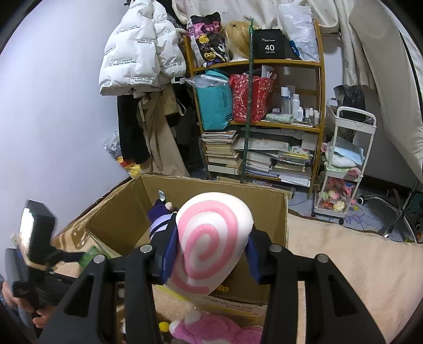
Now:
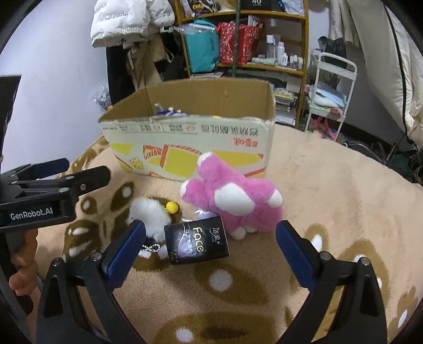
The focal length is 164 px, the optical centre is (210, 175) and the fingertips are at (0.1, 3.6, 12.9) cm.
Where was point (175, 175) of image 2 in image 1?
[169, 294]
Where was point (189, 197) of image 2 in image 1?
[180, 336]
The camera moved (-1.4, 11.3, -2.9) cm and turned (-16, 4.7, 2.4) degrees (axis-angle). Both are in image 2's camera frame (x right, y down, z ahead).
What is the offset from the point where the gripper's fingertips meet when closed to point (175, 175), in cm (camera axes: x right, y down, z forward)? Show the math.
Same point in image 1: (169, 294)
Lens distortion: too large to triangulate
Estimated depth ~ 24.0 cm
Right of the camera ~ -5.3 cm
Down from the camera ~ 0.0 cm
From the fingertips = (right, down, depth) - fingertips = (-5.3, 0.0, 24.0) - (0.1, 3.6, 12.9) = (-5.4, -3.6, 11.1) cm
Between the fingers? no
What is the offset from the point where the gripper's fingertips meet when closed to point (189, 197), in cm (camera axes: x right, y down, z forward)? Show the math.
Same point in image 1: (180, 336)
Lens distortion: too large to triangulate
Estimated depth ~ 17.6 cm
Right of the camera = (x - centre x) * depth / focal length = (189 - 210) * 17.6 / 164 = -2.3 cm
Down from the camera = (y - centre y) * depth / focal length = (197 - 175) * 17.6 / 164 = 2.4 cm
From the fingertips = (right, down, depth) - fingertips = (-2.3, 2.4, 17.6) - (0.1, 3.6, 12.9) = (-2.4, -1.2, 4.7) cm
Between the fingers? no
